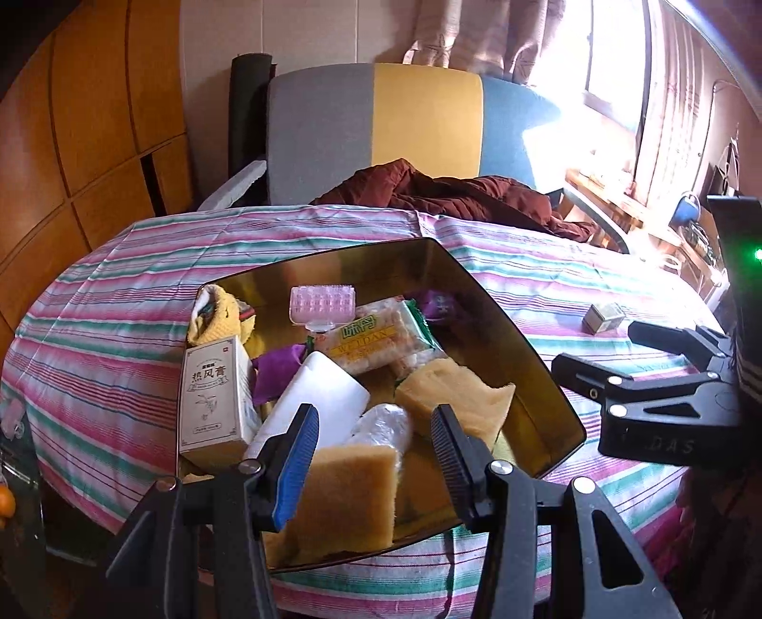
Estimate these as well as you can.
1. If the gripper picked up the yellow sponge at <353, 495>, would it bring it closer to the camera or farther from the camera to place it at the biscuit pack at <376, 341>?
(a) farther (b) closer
a
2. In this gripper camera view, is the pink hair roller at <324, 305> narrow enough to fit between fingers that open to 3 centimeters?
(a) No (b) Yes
a
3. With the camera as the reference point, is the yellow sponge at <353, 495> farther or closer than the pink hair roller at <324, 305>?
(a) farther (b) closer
b
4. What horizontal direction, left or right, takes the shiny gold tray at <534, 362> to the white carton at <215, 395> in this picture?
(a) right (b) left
b
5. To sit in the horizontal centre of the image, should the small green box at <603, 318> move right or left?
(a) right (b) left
b
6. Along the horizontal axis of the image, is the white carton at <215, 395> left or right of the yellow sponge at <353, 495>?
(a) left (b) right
a
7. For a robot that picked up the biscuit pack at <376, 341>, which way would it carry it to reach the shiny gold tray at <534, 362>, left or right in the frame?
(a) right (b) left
a
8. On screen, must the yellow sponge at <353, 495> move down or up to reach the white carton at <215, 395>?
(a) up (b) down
a
